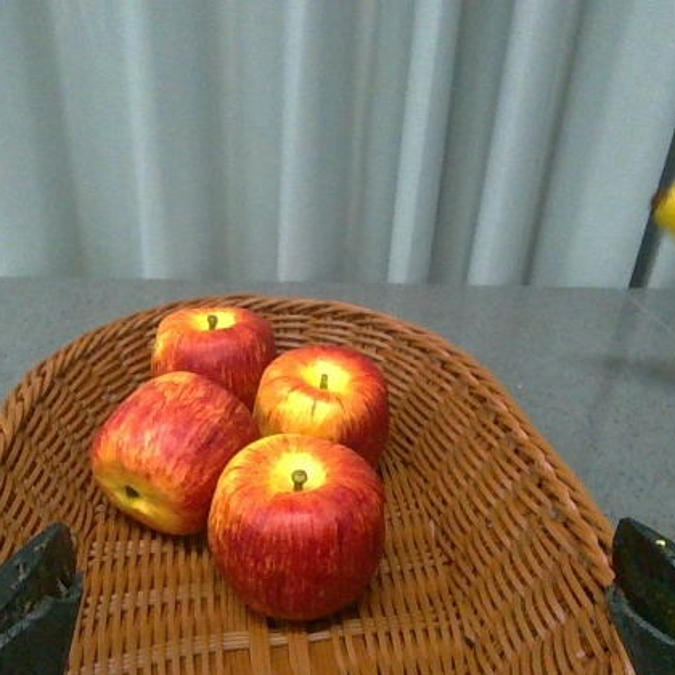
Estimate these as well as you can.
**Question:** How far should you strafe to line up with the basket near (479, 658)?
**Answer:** right 2.6 in

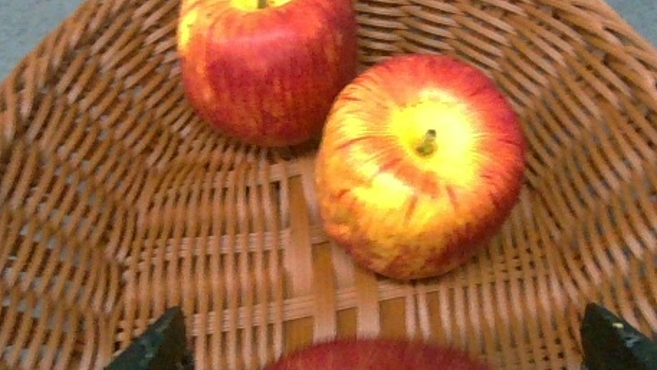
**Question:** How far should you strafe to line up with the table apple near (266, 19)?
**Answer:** left 1.1 in

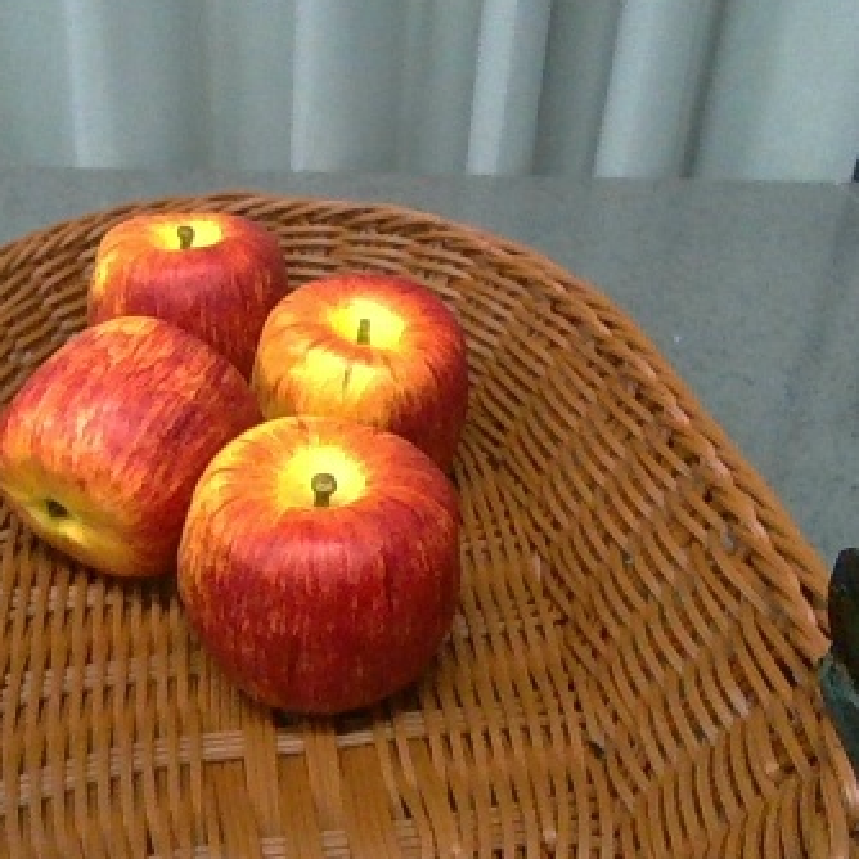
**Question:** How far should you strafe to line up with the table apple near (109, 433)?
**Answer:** left 2.2 in

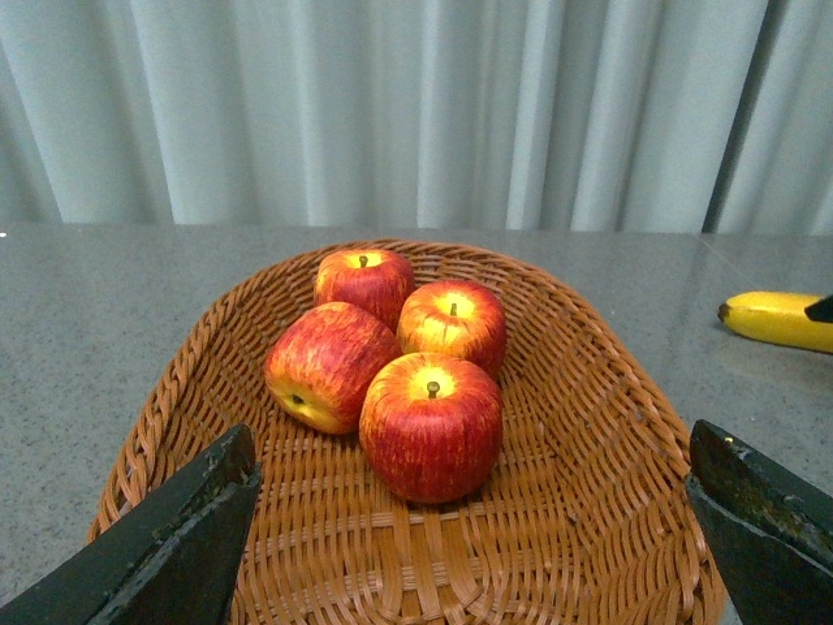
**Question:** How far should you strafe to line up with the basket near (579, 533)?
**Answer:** right 2.6 in

